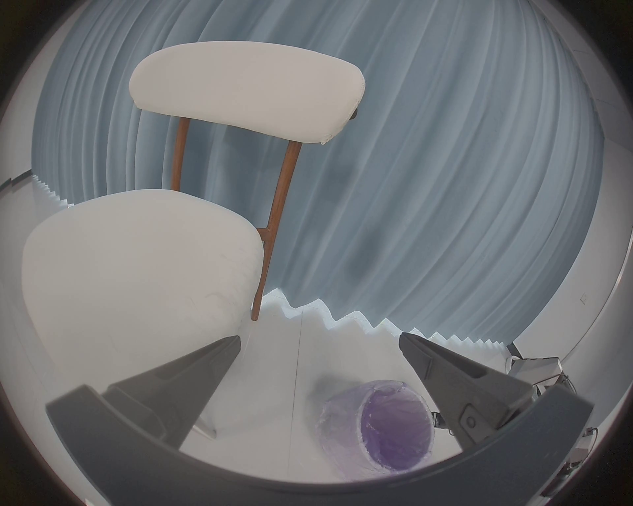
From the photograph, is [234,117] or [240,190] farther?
[240,190]

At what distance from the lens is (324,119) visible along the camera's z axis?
205 millimetres

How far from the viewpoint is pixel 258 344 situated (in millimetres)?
516

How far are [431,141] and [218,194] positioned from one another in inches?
25.87

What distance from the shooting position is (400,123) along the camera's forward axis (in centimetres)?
38.3

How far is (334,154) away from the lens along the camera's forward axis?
44.9 centimetres

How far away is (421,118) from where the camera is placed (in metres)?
0.379

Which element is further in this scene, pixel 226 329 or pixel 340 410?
pixel 340 410

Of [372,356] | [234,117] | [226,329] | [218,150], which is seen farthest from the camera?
[372,356]

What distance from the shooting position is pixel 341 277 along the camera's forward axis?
2.212ft

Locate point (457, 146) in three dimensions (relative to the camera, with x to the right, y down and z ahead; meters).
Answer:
(0.461, -0.352, 0.399)

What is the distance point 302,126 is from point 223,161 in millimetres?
302

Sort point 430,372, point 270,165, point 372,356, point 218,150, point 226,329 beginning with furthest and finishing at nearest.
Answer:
1. point 372,356
2. point 270,165
3. point 218,150
4. point 226,329
5. point 430,372

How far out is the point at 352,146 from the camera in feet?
1.347

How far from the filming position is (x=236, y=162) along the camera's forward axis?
0.426 meters

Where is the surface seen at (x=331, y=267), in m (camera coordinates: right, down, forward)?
(0.058, 0.053, 0.652)

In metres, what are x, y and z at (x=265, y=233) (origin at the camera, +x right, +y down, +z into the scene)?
(-0.120, -0.049, 0.395)

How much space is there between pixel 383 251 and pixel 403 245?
11.4cm

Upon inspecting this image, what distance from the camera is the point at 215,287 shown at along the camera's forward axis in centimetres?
16.1

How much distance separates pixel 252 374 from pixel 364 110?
2.637 ft

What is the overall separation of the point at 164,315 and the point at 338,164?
1.634ft

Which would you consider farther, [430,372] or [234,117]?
[234,117]

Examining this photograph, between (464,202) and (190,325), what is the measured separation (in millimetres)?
758
